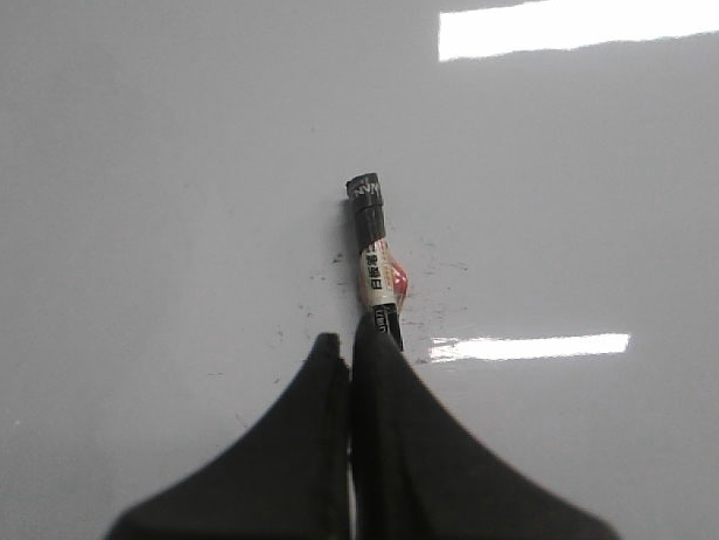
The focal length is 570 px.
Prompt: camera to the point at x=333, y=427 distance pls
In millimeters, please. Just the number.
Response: 91

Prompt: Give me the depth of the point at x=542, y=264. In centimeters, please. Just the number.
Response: 35.4

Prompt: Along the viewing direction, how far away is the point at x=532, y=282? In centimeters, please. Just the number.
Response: 35.2

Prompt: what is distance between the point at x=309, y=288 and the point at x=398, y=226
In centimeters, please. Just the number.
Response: 6.9

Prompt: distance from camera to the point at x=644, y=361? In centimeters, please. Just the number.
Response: 34.0

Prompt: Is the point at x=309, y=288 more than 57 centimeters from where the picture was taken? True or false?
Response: False.

